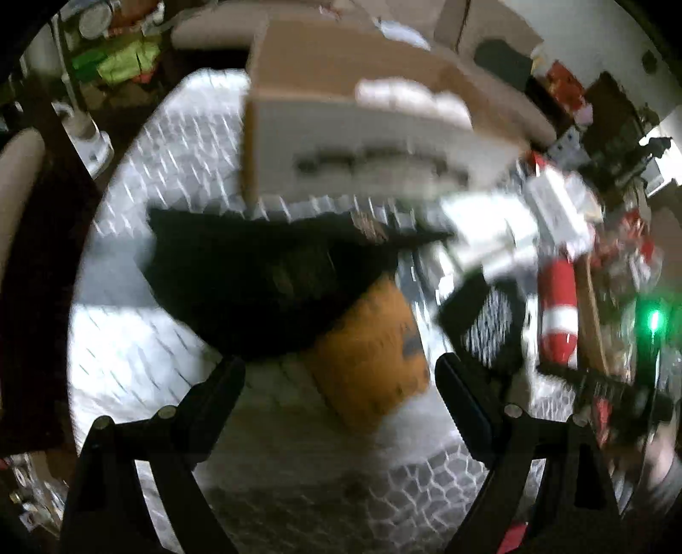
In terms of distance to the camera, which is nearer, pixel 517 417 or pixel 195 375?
pixel 517 417

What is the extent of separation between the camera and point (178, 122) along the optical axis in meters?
0.32

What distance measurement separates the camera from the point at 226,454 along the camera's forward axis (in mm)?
206

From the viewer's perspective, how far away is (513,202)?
36.3 cm

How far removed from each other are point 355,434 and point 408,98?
412 mm

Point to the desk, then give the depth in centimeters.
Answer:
[128, 350], 20.9 centimeters

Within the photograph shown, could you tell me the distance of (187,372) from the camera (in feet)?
0.74

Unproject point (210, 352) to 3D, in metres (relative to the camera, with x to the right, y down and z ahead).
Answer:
(-0.131, 0.069, 0.238)

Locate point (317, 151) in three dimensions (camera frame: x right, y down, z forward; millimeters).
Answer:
(-21, -128, 230)

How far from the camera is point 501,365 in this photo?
29.7cm

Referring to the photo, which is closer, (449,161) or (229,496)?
(229,496)

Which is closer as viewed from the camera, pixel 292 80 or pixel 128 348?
pixel 128 348

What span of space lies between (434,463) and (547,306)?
306 mm

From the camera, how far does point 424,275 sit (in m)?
0.32

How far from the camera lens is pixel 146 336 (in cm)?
22.0

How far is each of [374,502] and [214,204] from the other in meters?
0.41

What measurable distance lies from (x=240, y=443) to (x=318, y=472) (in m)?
0.09

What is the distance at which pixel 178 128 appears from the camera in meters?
0.31

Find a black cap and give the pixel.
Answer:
(256,290)
